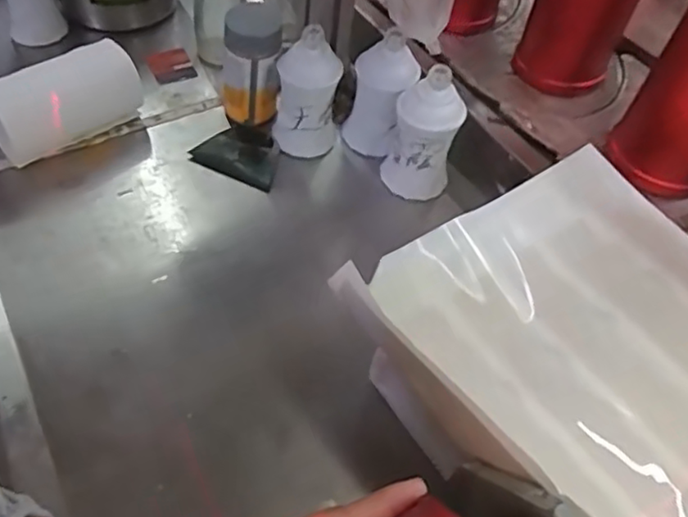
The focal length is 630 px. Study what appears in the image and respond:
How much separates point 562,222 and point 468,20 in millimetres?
289

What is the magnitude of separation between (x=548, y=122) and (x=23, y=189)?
48.5 cm

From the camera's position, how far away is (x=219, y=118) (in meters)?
0.60

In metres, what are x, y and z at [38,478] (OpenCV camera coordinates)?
(-0.189, 0.135, 0.388)

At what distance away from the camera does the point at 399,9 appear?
46.1 cm

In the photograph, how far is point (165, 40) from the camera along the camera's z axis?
2.212ft

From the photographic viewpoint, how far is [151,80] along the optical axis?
0.62 m

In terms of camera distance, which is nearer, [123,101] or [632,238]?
[632,238]

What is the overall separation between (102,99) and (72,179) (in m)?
0.08

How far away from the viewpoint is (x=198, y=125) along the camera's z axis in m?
0.60

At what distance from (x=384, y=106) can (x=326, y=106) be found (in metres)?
0.05

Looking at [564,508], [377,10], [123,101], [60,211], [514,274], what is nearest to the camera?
[564,508]

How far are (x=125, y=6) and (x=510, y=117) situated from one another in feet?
1.36

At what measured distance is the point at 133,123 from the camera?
0.58 metres

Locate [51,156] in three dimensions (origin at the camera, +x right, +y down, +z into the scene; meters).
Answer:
(-0.268, -0.094, 0.551)

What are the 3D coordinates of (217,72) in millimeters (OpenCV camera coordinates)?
(-138, -203, 664)

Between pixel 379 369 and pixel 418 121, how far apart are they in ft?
0.66

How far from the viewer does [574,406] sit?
412mm

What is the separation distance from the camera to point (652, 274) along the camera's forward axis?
48.2 cm

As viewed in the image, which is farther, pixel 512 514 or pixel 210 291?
pixel 210 291

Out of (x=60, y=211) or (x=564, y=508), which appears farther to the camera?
(x=60, y=211)

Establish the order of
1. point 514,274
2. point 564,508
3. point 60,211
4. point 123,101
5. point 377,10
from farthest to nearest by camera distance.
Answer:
point 377,10 → point 123,101 → point 60,211 → point 514,274 → point 564,508

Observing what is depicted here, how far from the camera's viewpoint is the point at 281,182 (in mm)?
591
